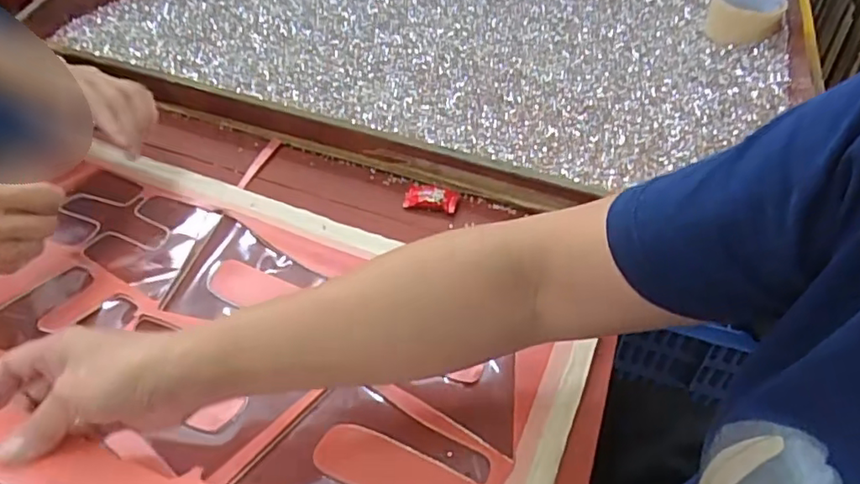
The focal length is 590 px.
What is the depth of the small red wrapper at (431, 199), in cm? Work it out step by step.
Endpoints: (404, 195), (458, 202)
Real size ≈ 5.2 cm
Size in pixels = sqrt((458 - 404)^2 + (202 - 195)^2) = 54 px
Distance = focal length * real size / size in pixels = 590 * 5.2 / 54 = 56.8 cm
